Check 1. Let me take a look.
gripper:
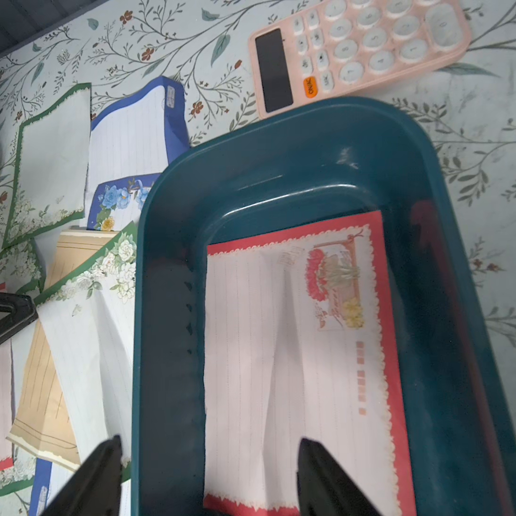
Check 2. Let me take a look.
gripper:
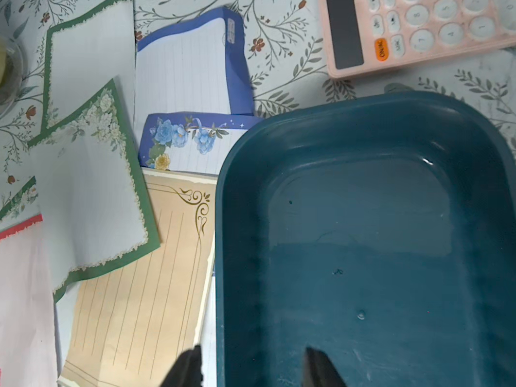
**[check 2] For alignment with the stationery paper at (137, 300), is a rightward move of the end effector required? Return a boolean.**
False

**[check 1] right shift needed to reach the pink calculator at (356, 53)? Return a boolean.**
True

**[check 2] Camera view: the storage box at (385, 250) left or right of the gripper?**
right

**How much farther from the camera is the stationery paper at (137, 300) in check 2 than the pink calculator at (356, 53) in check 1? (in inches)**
2.1

